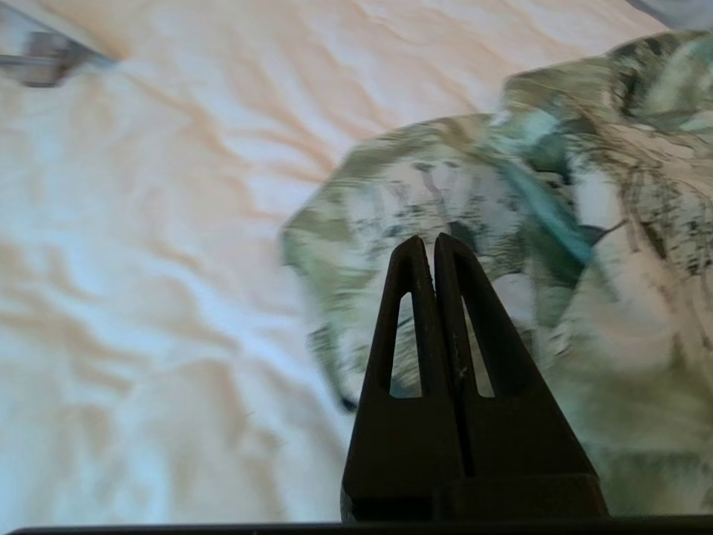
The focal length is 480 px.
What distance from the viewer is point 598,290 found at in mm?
165

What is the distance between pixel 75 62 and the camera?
1.478 feet

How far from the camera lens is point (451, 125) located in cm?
30.0

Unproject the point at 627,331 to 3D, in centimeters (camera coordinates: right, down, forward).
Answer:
(9.0, 2.1, 15.4)

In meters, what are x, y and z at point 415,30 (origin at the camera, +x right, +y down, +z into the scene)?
(0.057, -0.226, 0.458)

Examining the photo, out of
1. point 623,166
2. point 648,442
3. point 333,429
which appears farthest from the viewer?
point 333,429

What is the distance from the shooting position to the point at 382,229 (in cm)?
25.5

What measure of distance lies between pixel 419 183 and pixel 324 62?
22.6 centimetres

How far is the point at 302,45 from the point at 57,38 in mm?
217

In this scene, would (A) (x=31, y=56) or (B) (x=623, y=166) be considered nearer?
(B) (x=623, y=166)

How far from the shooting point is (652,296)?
15.7 cm

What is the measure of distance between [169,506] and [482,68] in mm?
394

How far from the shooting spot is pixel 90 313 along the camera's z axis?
0.952 feet

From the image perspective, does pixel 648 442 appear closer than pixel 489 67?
Yes

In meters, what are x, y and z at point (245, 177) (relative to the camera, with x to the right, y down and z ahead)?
(-0.080, -0.065, 0.354)

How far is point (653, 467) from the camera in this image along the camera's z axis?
0.142 m

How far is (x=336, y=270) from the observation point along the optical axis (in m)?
0.253

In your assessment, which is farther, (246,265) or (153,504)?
(246,265)

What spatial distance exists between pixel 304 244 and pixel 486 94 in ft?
0.742

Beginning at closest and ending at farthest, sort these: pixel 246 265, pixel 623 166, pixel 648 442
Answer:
1. pixel 648 442
2. pixel 623 166
3. pixel 246 265

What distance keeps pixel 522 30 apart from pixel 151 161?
35.4 cm

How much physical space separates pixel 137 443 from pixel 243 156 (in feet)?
0.696

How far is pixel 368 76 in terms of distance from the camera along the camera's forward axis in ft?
1.376
